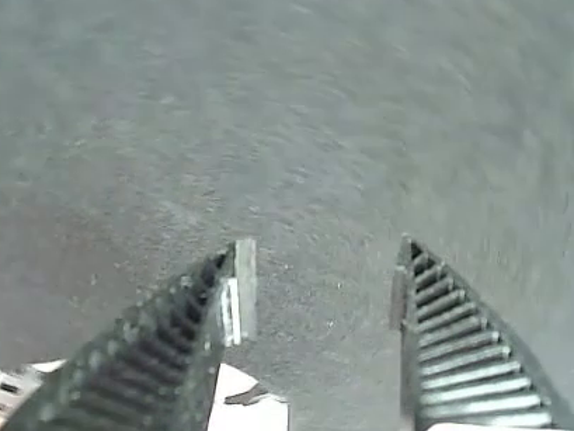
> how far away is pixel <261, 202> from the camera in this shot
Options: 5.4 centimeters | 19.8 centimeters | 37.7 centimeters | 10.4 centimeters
19.8 centimeters
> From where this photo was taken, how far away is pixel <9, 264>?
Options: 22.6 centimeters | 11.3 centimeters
22.6 centimeters
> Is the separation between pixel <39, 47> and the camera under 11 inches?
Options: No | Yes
Yes
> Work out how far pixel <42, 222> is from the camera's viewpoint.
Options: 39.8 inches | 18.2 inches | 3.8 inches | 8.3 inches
8.3 inches
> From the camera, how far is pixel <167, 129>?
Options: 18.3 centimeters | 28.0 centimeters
18.3 centimeters
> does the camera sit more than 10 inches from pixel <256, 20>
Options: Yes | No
No
